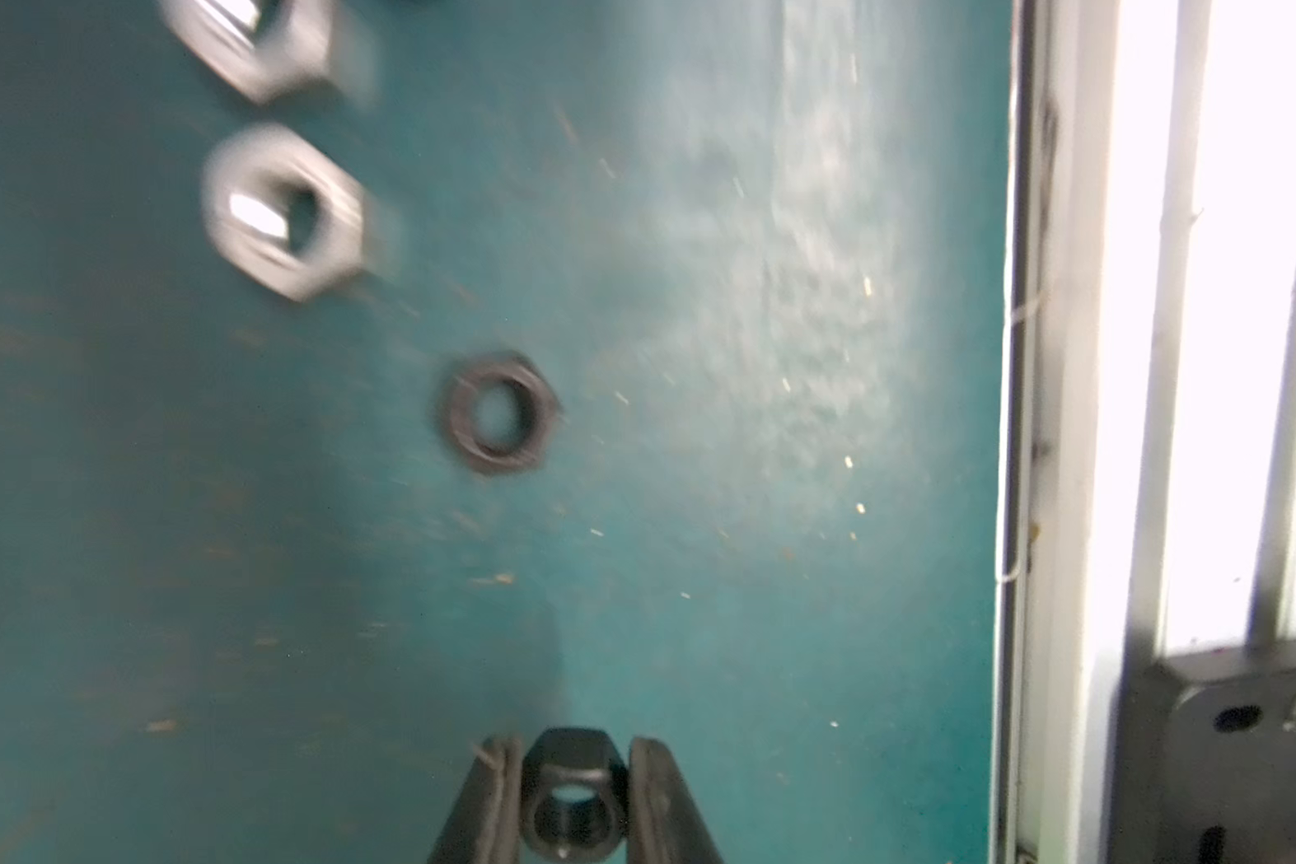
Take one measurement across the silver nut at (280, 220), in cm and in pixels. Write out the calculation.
True size ≈ 2.5 cm
Edges: (242, 270), (328, 158)
Size in pixels = sqrt((328 - 242)^2 + (270 - 158)^2) = 141 px
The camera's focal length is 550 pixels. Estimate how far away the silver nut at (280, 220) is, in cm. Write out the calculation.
Depth = focal length * true size / size in pixels = 550 * 2.5 / 141 = 9.8 cm
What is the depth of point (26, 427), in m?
0.113
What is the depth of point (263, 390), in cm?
11.3
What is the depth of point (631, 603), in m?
0.125
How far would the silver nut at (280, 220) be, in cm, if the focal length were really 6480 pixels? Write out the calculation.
Depth = focal length * true size / size in pixels = 6480 * 2.5 / 141 = 114.9 cm
